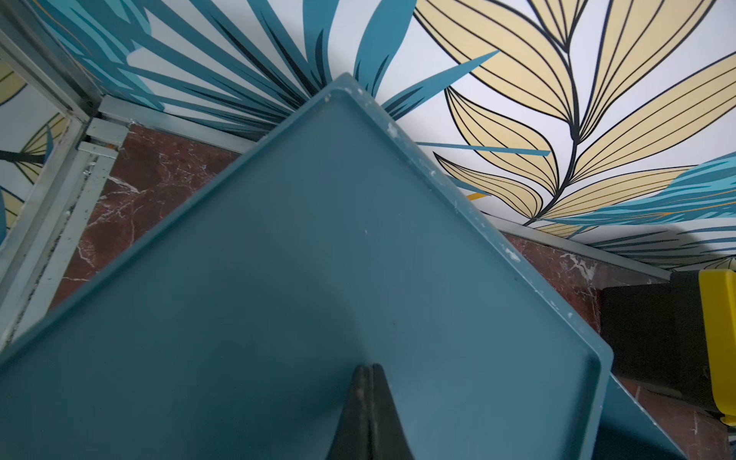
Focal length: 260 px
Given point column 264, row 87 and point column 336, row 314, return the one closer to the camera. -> Point column 336, row 314.
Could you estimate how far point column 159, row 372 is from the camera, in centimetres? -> Close to 8.5 cm.
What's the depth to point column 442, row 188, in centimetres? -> 13.1 cm.
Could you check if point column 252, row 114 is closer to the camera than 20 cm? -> no
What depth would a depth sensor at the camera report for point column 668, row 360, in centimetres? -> I'd estimate 36.4 cm.
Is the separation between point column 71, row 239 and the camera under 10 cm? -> no
